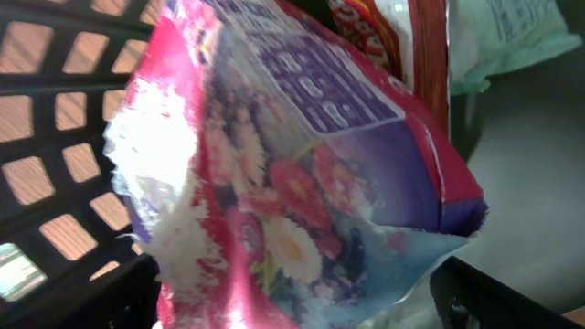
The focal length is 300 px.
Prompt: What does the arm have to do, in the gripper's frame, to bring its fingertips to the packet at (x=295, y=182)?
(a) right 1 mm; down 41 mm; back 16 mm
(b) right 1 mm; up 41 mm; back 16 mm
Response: b

